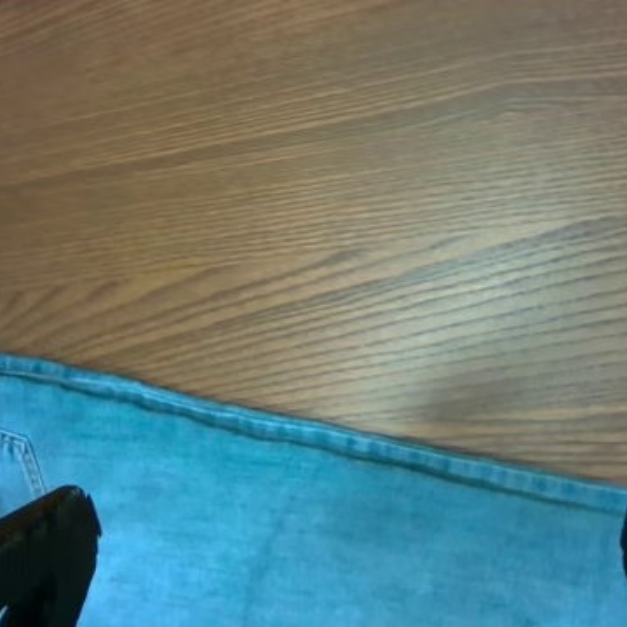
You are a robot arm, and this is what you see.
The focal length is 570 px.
- TCP lateral offset to the denim at (284, 521) (millimetres; count right as positive): -52
- the denim at (284, 521) offset from the fingertips along pointing direction (millimetres): 219
